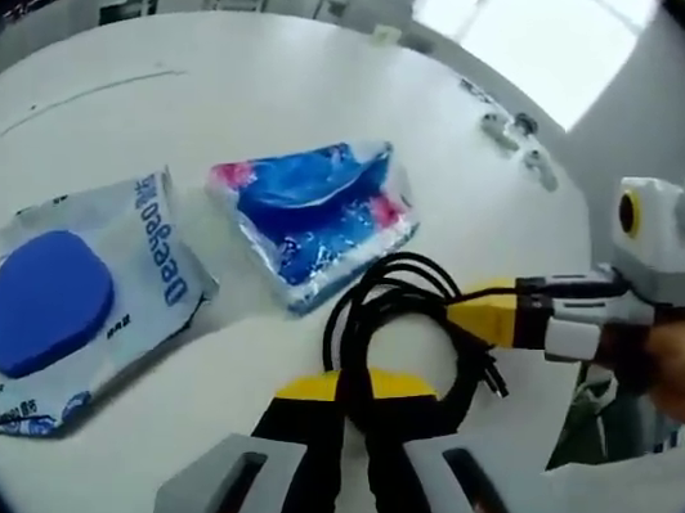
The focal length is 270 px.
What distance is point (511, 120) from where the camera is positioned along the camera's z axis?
1.030 meters

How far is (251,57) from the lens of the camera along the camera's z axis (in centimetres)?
32.3

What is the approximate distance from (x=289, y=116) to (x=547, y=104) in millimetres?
2066

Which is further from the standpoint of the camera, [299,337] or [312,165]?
[312,165]

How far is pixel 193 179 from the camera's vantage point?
16.6 cm

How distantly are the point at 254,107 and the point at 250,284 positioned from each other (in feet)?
0.653

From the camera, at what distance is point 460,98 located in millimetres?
695

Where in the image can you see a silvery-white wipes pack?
[67,298]

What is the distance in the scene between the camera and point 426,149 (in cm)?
32.8

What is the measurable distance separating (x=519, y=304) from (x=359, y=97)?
0.350m

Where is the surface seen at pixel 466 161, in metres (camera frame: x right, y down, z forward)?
(0.189, -0.145, 0.369)

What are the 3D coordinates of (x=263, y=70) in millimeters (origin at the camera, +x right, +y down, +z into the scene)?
(-111, -260, 305)

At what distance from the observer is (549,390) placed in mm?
184

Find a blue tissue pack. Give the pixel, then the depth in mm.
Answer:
(312, 221), 165 mm

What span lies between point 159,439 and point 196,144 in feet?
0.669

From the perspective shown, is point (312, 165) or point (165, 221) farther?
point (312, 165)

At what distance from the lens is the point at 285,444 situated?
0.057 metres

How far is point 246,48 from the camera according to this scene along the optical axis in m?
0.345

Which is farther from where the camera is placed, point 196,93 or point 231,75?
point 231,75
